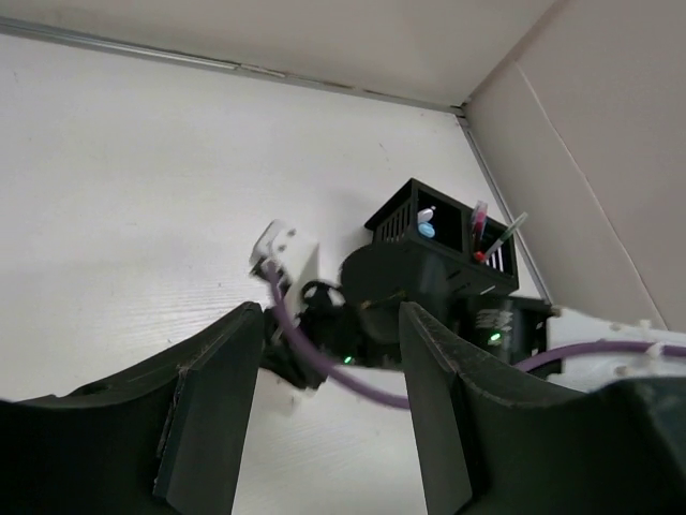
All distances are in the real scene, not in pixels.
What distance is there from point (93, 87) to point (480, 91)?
0.785 meters

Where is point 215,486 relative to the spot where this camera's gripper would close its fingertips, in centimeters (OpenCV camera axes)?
(-2.4, 3.5, -5.3)

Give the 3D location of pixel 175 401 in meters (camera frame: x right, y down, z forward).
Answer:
(-0.031, 0.025, 0.075)

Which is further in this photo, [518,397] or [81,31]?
[81,31]

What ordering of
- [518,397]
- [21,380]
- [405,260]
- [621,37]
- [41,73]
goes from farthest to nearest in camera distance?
[621,37]
[41,73]
[21,380]
[405,260]
[518,397]

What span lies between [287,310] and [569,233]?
0.687 meters

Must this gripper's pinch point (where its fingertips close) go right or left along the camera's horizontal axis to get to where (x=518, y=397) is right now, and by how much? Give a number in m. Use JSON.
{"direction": "right", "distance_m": 0.032}

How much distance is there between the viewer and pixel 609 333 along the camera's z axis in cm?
29.8

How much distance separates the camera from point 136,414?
0.061m

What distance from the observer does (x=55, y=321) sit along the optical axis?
1.342ft

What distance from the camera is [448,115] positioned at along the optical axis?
0.925 metres

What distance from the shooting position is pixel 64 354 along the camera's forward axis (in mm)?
401

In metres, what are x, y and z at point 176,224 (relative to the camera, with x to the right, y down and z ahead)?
(-0.208, -0.048, 0.512)

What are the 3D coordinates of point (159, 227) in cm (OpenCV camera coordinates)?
(-22.4, -4.3, 49.9)

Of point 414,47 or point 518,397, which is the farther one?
point 414,47

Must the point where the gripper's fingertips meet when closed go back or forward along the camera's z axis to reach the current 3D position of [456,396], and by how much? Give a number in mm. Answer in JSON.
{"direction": "back", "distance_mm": 75}

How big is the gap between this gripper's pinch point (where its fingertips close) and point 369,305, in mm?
133

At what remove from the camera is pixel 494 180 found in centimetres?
90.5

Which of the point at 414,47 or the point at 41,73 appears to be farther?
the point at 414,47

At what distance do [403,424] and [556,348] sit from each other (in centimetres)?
30.1

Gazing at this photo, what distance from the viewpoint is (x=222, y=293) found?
1.652 feet

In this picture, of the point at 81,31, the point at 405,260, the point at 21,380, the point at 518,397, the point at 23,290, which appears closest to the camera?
the point at 518,397

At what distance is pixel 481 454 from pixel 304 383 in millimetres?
362

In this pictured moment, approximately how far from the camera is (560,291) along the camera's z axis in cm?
84.5

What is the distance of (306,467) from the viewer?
464 millimetres

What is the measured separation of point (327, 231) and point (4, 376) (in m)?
0.402

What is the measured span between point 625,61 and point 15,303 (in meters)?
0.942
